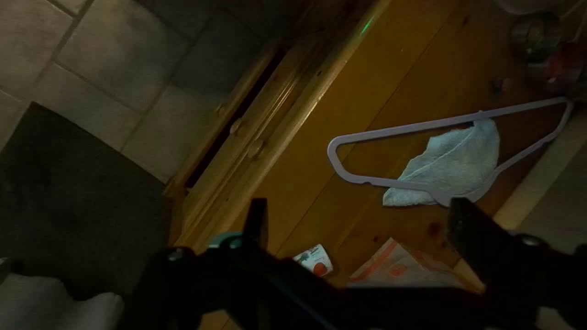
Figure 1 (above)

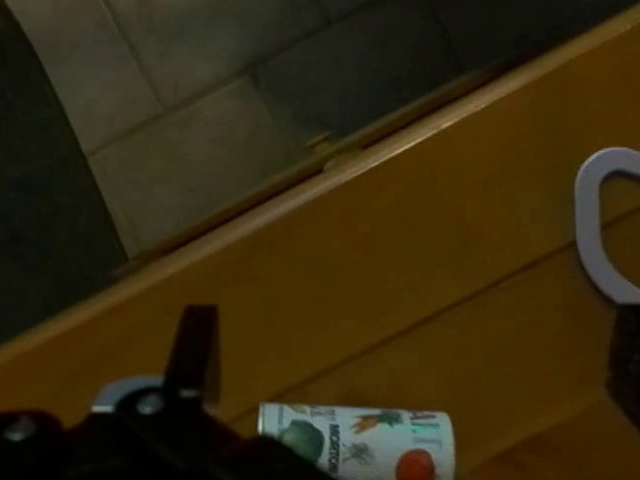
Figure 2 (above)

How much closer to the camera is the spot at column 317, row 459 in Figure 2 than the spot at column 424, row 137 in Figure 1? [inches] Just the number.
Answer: 6
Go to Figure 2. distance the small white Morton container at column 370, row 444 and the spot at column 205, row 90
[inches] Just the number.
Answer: 38
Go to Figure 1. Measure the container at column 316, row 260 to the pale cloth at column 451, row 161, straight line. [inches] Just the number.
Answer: 9
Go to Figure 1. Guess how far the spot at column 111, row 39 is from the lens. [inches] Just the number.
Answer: 43
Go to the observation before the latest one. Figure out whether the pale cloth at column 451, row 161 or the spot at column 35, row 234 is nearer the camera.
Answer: pale cloth at column 451, row 161
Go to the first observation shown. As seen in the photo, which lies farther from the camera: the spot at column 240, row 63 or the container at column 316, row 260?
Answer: spot at column 240, row 63
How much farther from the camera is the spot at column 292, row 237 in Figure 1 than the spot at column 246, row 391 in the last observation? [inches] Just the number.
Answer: 4
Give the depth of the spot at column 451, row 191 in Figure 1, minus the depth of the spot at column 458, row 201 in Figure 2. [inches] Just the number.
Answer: 6
